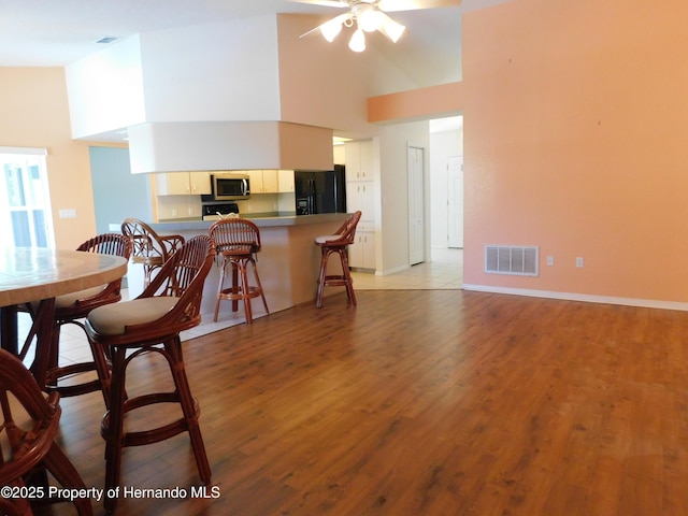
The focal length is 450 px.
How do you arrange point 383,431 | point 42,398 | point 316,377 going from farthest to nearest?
point 316,377 → point 383,431 → point 42,398

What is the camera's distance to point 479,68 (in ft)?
16.9

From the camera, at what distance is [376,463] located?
203cm

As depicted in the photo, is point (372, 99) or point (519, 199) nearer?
point (519, 199)

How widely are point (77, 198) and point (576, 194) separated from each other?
249 inches

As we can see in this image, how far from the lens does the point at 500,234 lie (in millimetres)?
5285

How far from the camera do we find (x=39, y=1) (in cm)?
397

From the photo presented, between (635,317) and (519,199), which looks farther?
(519,199)

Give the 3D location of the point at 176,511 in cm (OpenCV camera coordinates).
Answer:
(-66, 99, 176)

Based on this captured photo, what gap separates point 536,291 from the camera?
512 cm

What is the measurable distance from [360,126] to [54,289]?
17.2ft

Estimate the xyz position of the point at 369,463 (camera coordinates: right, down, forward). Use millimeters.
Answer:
(114, 930, 2033)

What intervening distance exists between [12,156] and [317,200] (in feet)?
13.1

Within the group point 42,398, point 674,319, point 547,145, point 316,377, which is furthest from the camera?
point 547,145

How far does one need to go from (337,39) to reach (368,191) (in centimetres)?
211

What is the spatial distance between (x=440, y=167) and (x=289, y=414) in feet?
28.3

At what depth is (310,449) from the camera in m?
2.16

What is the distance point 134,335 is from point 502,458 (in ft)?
5.50

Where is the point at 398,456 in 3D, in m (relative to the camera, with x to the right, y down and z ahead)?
(0.25, 0.92, 2.09)

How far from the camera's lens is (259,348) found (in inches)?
143

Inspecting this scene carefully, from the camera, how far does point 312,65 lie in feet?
17.2

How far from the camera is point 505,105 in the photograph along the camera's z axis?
199 inches

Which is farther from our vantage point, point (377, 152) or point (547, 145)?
point (377, 152)
